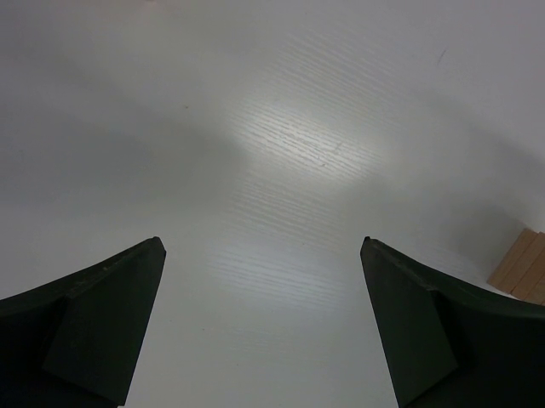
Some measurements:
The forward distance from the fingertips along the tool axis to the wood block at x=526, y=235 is twelve centimetres.
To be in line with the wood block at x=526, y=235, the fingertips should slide twenty-eight centimetres to the right.
